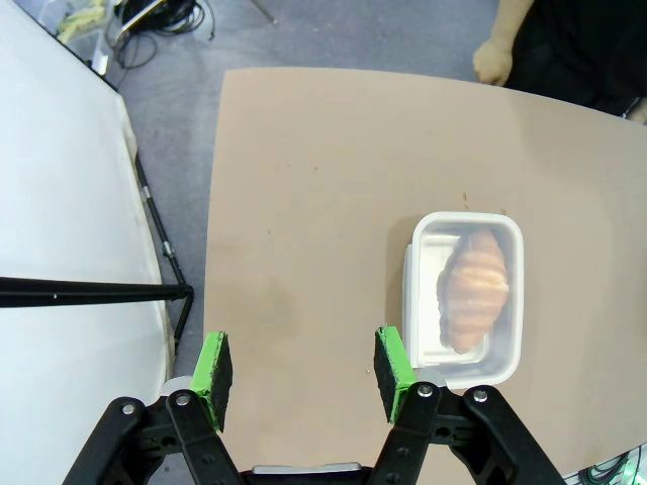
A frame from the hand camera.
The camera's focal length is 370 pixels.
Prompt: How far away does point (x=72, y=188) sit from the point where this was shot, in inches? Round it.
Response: I'd say 36 inches.

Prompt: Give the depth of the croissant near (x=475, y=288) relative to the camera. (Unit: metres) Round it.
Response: Somewhere near 0.39 metres.

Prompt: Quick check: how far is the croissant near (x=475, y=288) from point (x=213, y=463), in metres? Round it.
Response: 0.38 metres or so.

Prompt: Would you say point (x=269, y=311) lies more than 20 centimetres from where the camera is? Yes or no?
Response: Yes

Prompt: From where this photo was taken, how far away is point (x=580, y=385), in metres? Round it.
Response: Maybe 0.41 metres.

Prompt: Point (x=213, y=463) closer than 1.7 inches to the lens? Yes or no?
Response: No

